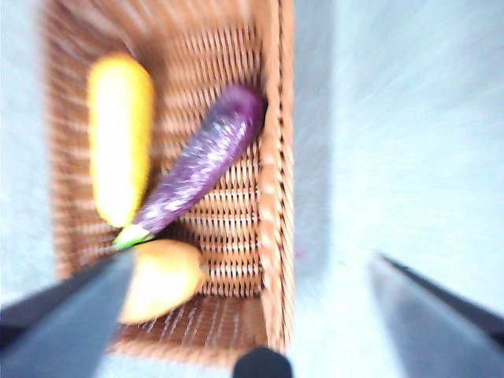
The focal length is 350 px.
- To bring the purple eggplant at (201, 161) to the yellow corn at (119, 134), is the motion to the right or to the left in the image?
- Left
- Does the orange-brown potato at (161, 279) have to move left or right to be centred horizontally in the picture?
- Right
- To get to the yellow corn at (119, 134), does the orange-brown potato at (161, 279) need to travel up or down in the frame?
- Up
- Judging by the image, which way, down or up, should the orange-brown potato at (161, 279) go to reach the purple eggplant at (201, 161)?
- Up
